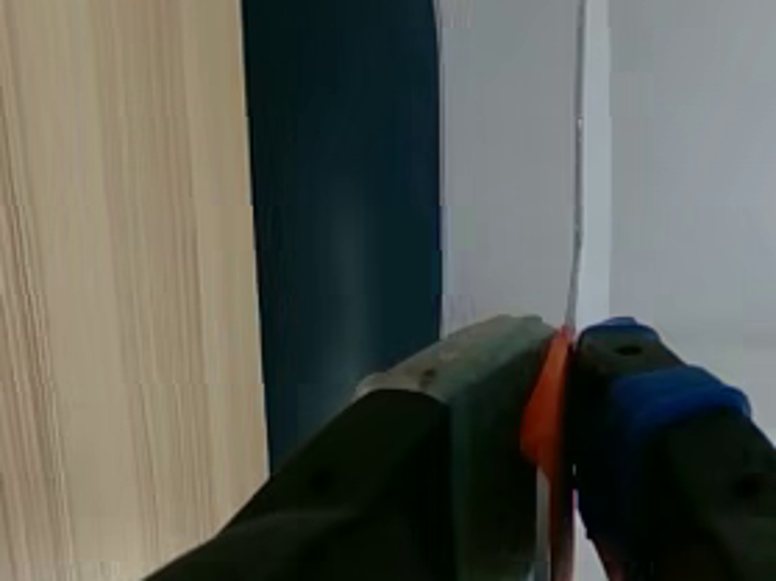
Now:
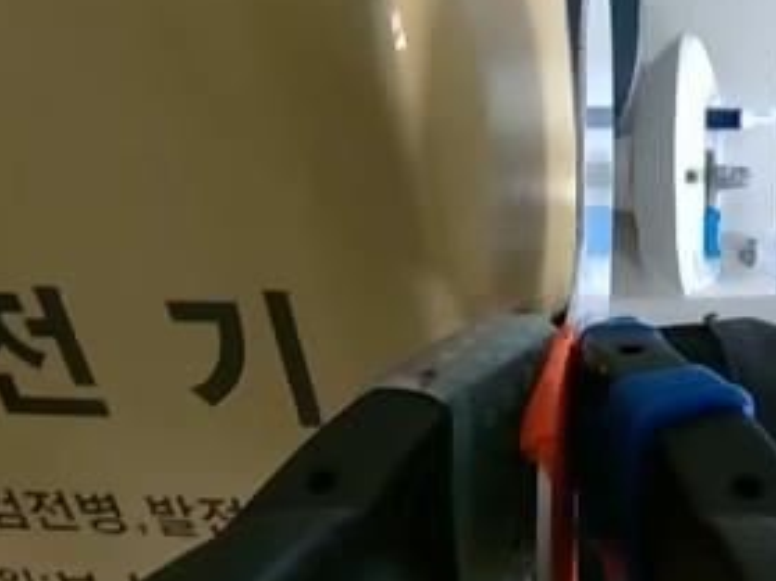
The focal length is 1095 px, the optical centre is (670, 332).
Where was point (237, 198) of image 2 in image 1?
out of view
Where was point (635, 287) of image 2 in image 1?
out of view
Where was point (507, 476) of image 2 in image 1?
on the gripper
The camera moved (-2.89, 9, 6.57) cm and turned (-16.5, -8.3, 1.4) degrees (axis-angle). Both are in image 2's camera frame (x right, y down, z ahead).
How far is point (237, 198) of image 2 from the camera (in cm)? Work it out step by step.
Same point in image 1: out of view, so can't triangulate
Depth by eye ≈ 11.6 cm
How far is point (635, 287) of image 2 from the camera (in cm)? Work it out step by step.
Same point in image 1: out of view, so can't triangulate
Depth by eye ≈ 247.8 cm
